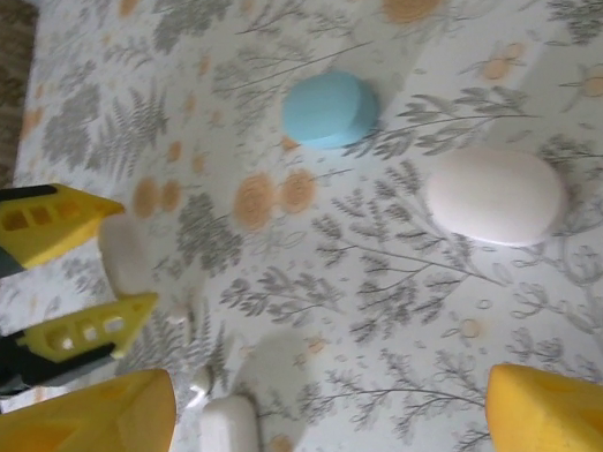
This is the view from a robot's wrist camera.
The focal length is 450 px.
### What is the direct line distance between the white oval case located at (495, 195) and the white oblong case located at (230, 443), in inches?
Roughly 8.5 in.

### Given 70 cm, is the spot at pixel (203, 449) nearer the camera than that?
yep

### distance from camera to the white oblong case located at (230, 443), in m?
Roughly 0.281 m.

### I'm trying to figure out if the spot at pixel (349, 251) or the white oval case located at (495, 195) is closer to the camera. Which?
Closer: the white oval case located at (495, 195)

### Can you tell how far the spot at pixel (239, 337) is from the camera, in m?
Around 0.317 m.

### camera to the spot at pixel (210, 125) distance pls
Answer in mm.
Approximately 370 mm.

